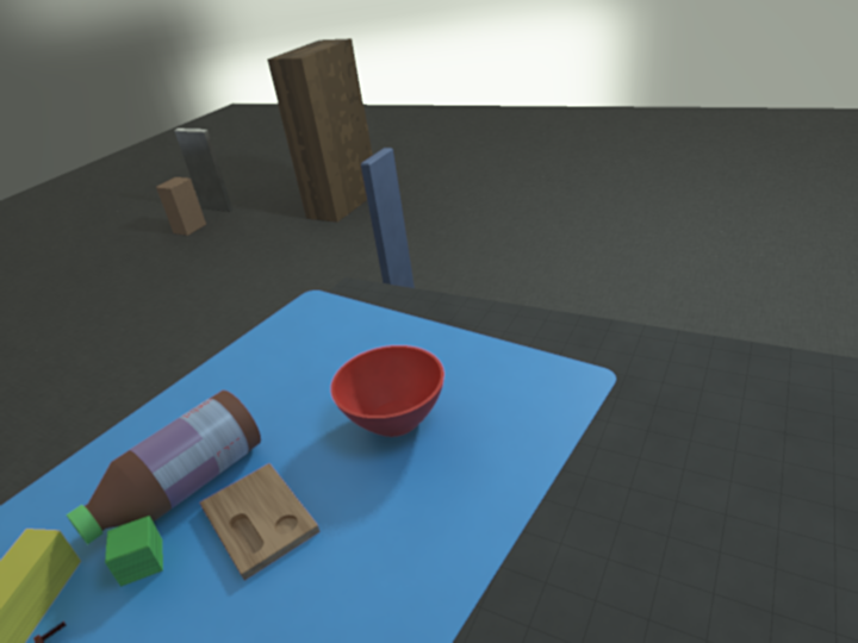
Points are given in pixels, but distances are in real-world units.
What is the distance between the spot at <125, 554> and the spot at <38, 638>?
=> approximately 8 centimeters
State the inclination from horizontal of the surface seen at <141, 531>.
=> approximately 1 degree
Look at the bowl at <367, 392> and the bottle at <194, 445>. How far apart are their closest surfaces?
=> approximately 7 centimeters
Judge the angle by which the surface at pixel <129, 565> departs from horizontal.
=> approximately 90 degrees
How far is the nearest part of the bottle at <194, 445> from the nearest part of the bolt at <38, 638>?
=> approximately 6 centimeters
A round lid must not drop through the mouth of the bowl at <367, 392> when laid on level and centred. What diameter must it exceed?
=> approximately 10 centimeters
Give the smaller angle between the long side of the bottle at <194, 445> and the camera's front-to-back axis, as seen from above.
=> approximately 46 degrees
